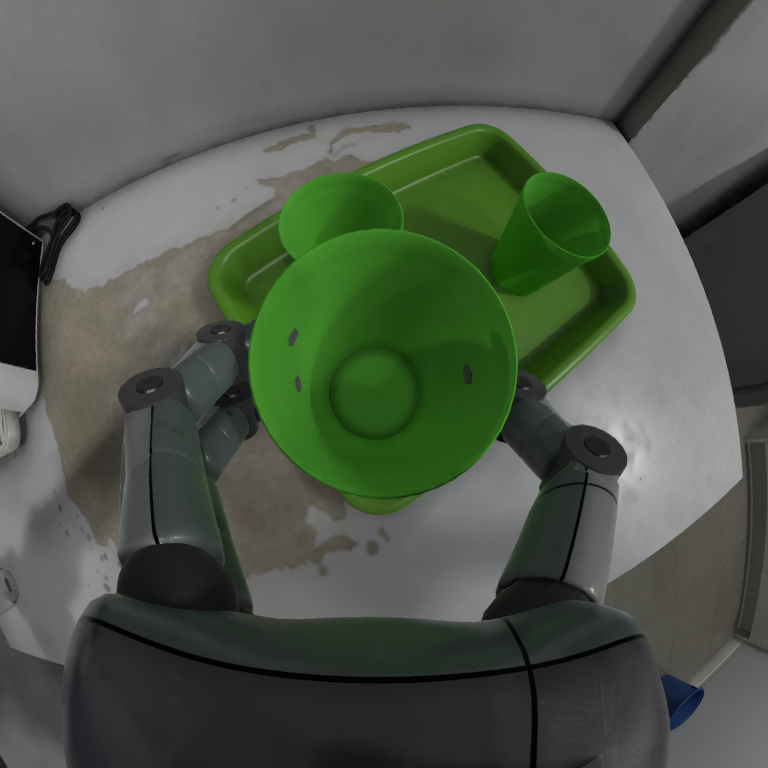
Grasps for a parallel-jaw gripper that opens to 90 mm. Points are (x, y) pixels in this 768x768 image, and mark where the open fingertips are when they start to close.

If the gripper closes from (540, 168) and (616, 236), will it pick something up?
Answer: No

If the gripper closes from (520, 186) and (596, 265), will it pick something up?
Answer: Yes

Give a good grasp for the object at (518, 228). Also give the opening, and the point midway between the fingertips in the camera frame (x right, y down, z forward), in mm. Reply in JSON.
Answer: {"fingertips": [[508, 194], [591, 272]], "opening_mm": 90, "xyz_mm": [131, -119, 232]}

